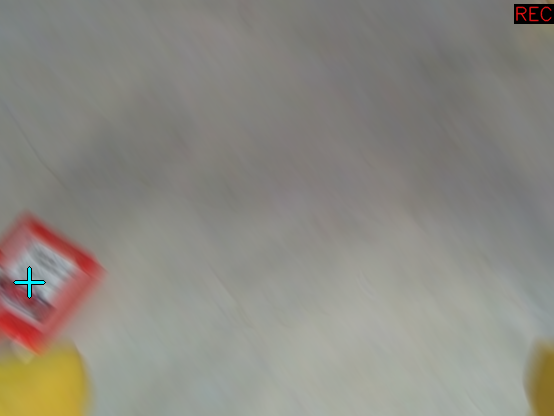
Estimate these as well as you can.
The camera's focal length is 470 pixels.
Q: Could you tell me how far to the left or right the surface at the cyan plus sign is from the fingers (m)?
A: left by 0.120m
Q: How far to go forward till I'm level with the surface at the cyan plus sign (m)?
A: 0.097m
